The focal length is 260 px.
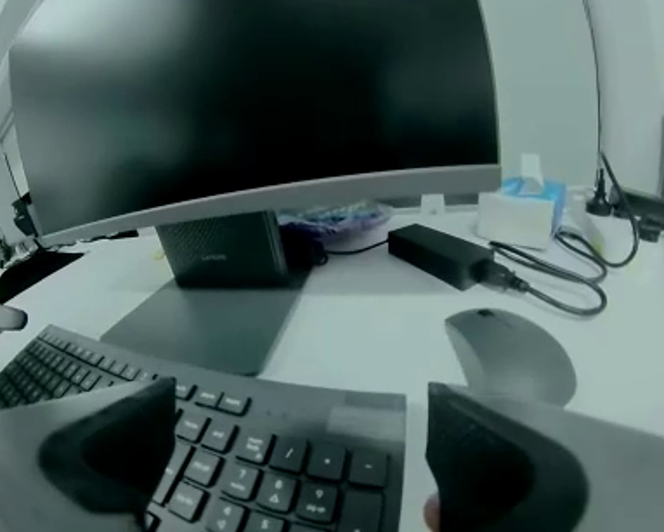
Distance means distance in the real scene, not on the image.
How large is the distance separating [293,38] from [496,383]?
0.25 meters

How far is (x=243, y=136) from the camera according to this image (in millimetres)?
157

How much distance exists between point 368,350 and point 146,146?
0.25 metres

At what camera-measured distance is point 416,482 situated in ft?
0.38

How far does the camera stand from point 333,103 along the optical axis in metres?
0.14

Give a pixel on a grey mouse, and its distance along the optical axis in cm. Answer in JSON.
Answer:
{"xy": [508, 356], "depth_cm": 16.3}

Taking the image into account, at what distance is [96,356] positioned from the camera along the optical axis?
0.18 m

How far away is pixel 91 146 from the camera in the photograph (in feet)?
0.58

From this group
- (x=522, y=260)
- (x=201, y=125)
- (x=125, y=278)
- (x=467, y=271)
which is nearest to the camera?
(x=201, y=125)

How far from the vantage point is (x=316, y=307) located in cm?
26.7

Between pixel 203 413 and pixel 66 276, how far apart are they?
2.275 ft

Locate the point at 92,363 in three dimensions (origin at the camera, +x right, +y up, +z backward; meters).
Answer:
(-0.211, -0.092, -0.172)

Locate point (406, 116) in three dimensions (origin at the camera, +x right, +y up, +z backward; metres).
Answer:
(0.045, 0.085, -0.139)

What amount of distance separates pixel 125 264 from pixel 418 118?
24.27 inches

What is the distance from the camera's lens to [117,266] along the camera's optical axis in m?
0.48

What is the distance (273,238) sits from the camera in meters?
0.27

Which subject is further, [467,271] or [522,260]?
[522,260]

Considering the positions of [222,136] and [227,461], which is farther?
[222,136]
